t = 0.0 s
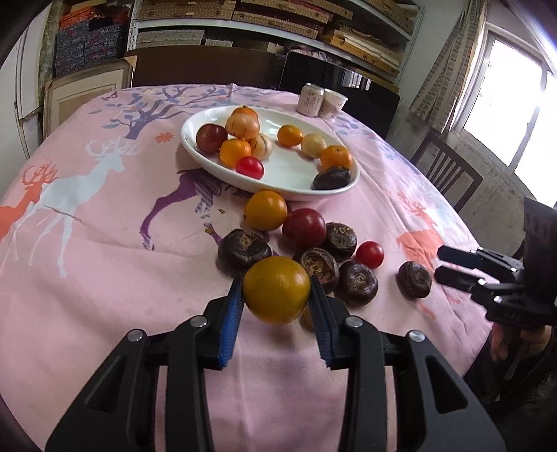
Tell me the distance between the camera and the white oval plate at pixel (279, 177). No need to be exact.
The white oval plate at pixel (279, 177) appears at a camera distance of 26 cm.
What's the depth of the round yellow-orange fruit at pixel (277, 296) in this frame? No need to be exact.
The photo places the round yellow-orange fruit at pixel (277, 296) at a depth of 10 cm.
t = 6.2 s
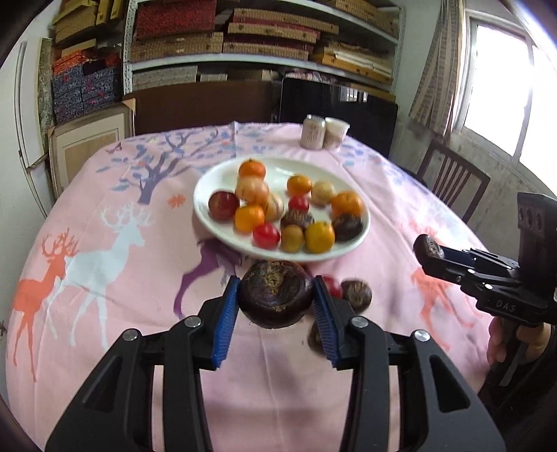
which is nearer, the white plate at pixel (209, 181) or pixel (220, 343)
In this photo, of the white plate at pixel (209, 181) and pixel (220, 343), the one closer to the camera is pixel (220, 343).
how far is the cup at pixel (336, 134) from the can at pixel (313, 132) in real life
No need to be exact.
As the crow flies, the can at pixel (313, 132) to the cup at pixel (336, 134) is 7 cm.
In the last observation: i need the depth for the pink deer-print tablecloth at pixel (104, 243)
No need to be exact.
The pink deer-print tablecloth at pixel (104, 243) lies at roughly 22 cm from the camera.
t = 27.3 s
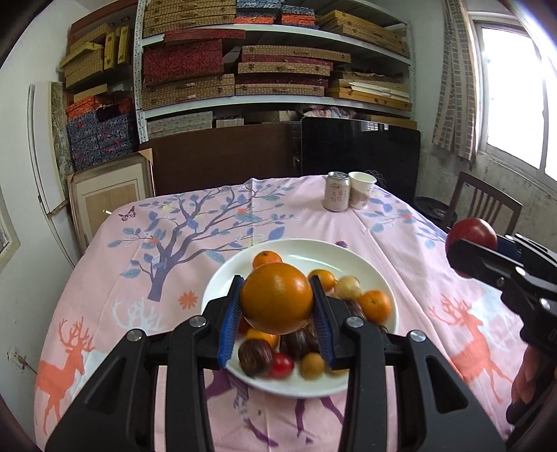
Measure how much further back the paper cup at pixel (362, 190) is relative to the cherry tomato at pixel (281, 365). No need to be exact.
The depth of the paper cup at pixel (362, 190) exceeds that of the cherry tomato at pixel (281, 365) by 31 cm.
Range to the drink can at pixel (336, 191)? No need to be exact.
The drink can at pixel (336, 191) has a depth from the camera of 50 cm.
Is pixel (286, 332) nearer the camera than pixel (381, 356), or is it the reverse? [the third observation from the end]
Of pixel (381, 356) and pixel (286, 332), the one nearer the lens is pixel (381, 356).
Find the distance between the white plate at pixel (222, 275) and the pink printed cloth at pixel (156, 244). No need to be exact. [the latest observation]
The Euclidean distance from the white plate at pixel (222, 275) to the pink printed cloth at pixel (156, 244) measures 22 cm.
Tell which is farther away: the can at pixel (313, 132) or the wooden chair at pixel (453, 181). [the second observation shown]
Between the wooden chair at pixel (453, 181) and the can at pixel (313, 132), the one that lies farther from the camera is the wooden chair.
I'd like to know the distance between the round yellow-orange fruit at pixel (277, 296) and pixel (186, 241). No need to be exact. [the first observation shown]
The round yellow-orange fruit at pixel (277, 296) and pixel (186, 241) sit about 11 cm from each other.
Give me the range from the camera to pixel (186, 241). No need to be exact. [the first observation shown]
The camera is separated from pixel (186, 241) by 17 cm.
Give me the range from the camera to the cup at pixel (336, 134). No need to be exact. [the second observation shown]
Relative to the camera, the cup at pixel (336, 134) sits at a depth of 54 cm.
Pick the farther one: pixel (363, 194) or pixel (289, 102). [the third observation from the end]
Of pixel (363, 194) and pixel (289, 102), the more distant from the viewpoint is pixel (289, 102).
